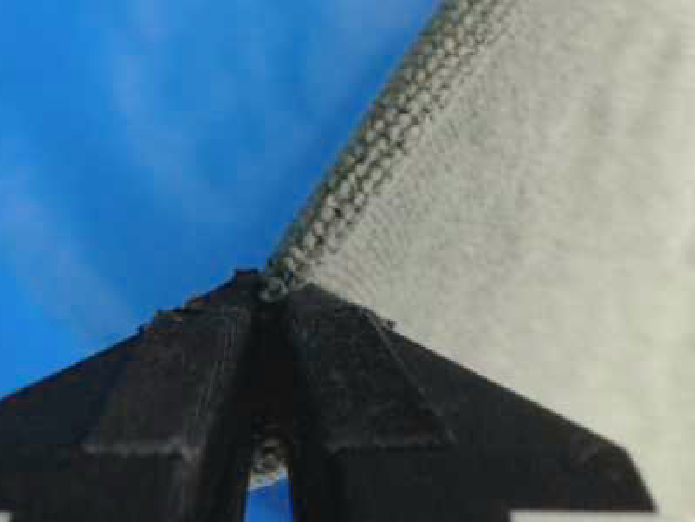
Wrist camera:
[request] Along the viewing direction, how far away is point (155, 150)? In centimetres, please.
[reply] 41.7 centimetres from the camera.
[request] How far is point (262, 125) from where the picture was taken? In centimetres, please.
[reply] I'd say 42.8 centimetres.
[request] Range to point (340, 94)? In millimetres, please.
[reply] Point (340, 94) sits about 437 millimetres away.
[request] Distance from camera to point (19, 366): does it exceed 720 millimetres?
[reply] nope
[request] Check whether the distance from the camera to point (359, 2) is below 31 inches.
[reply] yep
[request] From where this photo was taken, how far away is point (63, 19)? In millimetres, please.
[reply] Approximately 423 millimetres.
